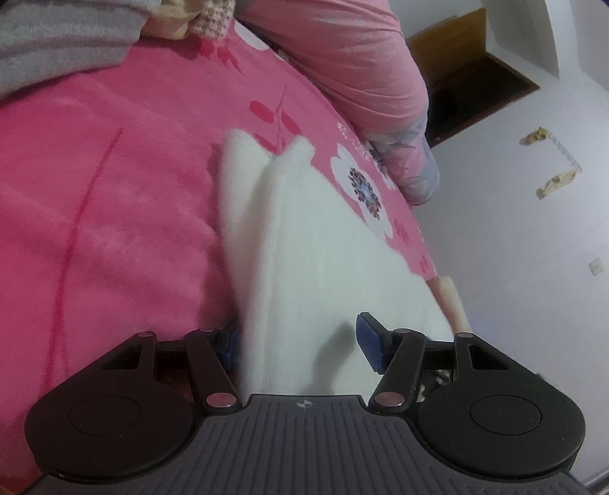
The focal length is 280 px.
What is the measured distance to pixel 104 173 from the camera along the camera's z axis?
0.109m

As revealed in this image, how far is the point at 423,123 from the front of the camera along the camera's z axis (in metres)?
0.907

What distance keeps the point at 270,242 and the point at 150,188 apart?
7.1 centimetres

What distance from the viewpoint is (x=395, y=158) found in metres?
0.957

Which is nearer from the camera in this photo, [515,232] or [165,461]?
[165,461]

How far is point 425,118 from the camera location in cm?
88.2

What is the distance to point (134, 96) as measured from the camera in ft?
0.490

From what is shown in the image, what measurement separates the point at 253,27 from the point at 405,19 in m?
2.147

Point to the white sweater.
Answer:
[305,244]

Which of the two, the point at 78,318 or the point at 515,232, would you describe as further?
the point at 515,232

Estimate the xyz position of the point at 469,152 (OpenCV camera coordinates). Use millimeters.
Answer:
(1224, -745, 1806)

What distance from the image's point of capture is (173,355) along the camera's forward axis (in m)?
0.085

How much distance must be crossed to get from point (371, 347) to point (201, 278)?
87 millimetres

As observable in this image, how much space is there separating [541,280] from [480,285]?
39.5 cm

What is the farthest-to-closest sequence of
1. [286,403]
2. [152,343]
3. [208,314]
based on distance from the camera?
1. [208,314]
2. [152,343]
3. [286,403]

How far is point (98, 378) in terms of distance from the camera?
59 mm

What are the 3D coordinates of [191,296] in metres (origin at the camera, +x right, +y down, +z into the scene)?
(-0.054, 0.021, 0.126)

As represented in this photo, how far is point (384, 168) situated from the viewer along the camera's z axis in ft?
3.300
